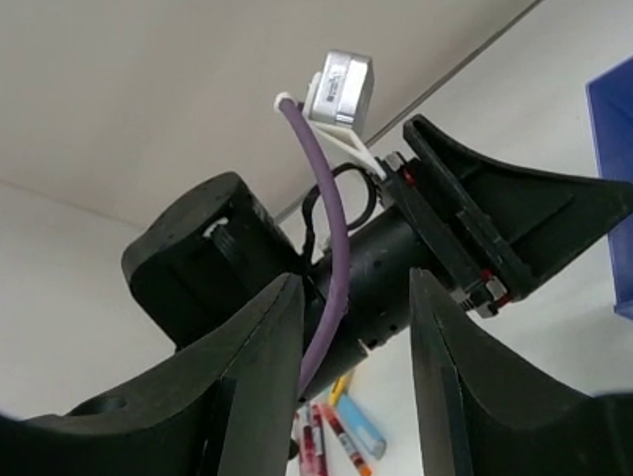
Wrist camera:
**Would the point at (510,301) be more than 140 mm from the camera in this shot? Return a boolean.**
true

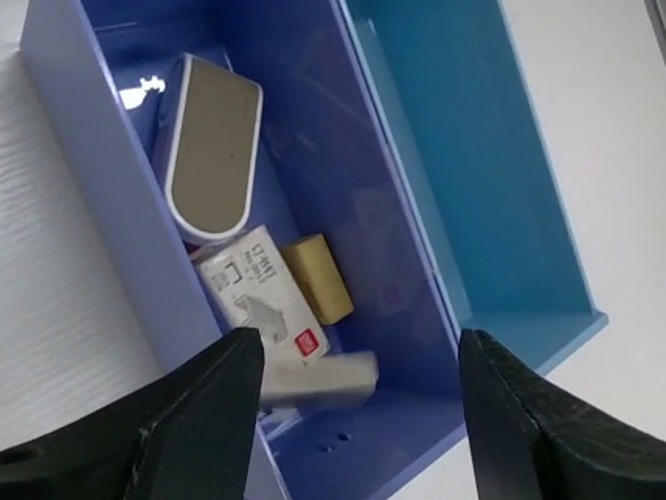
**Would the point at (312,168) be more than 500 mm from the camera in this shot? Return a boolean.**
false

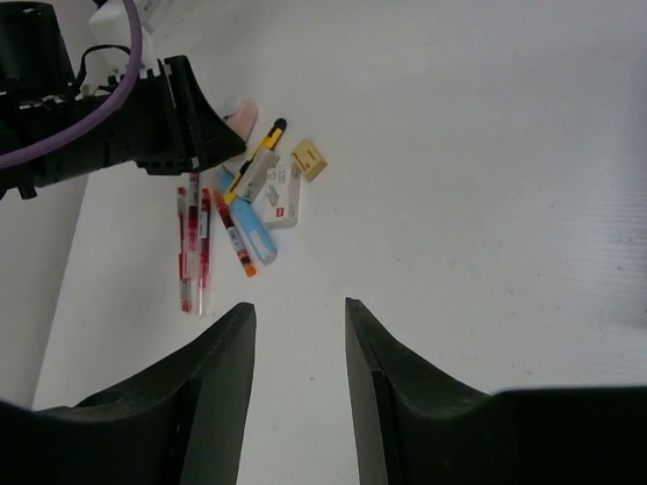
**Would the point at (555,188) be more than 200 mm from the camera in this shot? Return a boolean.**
true

